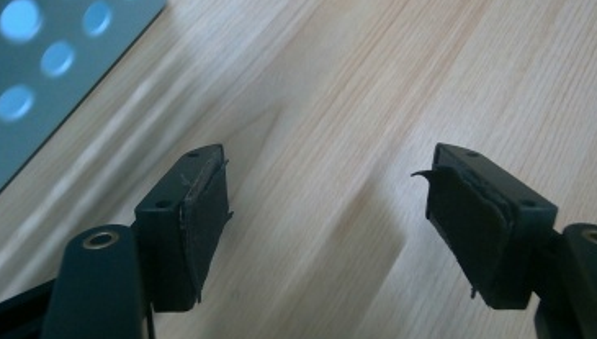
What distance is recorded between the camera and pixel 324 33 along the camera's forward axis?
131 mm

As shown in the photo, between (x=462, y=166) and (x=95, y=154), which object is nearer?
(x=462, y=166)

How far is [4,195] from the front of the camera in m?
0.104

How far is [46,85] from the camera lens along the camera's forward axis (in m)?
0.095

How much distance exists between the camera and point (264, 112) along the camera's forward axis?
120 millimetres

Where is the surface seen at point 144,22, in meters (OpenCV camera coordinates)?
(-0.050, -0.048, 0.117)

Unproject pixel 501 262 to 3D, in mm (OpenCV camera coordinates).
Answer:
(41, 19, 70)

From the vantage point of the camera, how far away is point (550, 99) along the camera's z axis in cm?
13.6

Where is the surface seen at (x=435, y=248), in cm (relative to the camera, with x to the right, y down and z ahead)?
(4.6, 2.6, 11.6)

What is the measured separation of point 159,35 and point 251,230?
0.073 meters

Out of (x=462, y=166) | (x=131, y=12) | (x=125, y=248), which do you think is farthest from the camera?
(x=131, y=12)

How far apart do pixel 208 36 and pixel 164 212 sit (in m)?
0.079

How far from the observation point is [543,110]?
0.134 metres

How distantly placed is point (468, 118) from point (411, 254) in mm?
55

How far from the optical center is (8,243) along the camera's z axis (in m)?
0.101

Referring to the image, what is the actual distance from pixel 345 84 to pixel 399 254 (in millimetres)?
61

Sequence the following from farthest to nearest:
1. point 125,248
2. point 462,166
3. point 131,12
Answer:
point 131,12, point 462,166, point 125,248

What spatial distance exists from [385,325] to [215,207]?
6.5cm

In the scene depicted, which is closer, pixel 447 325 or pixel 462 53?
pixel 447 325

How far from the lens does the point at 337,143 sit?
121 mm

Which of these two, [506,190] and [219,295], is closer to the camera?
[506,190]

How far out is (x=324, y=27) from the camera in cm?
13.1

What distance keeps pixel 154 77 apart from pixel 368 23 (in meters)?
0.080
